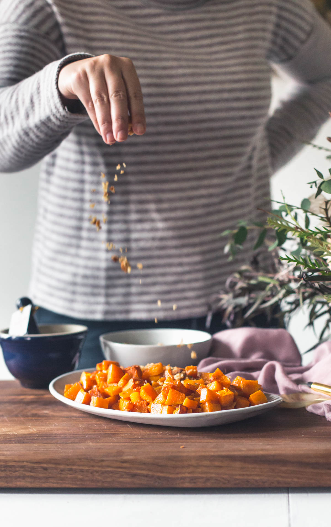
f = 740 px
how far the plate rim at 157,416 from the spot at pixel 159,254
a) 14 centimetres
b) 125 centimetres
c) 29 centimetres
d) 60 centimetres
d)
Say how far the white oval plate at 156,416 is from the bowl rim at 154,330.
a) 34 centimetres
b) 16 centimetres
a)
distance camera the white ceramic bowl at 155,346
a) 431 centimetres
b) 108 centimetres
c) 858 centimetres
d) 216 centimetres
b)
